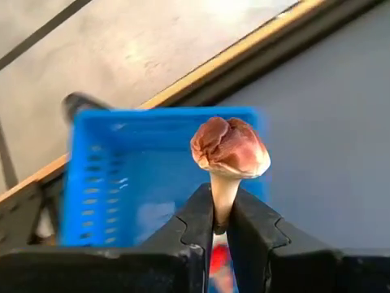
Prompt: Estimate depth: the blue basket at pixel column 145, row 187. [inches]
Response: Measured from the camera, the blue basket at pixel column 145, row 187 is 8.2 in away.

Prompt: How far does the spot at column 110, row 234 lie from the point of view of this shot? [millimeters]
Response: The distance between the lens and the spot at column 110, row 234 is 192 mm.

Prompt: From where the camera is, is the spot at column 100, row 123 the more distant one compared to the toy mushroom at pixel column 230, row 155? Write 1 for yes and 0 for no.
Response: 1

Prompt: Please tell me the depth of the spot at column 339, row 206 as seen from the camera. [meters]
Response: Seen from the camera, the spot at column 339, row 206 lies at a depth of 0.181 m.

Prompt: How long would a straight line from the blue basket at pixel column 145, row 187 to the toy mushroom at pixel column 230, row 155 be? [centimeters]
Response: The vector from the blue basket at pixel column 145, row 187 to the toy mushroom at pixel column 230, row 155 has a length of 14.3 cm.

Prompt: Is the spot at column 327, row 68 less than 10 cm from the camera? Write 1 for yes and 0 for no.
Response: 0

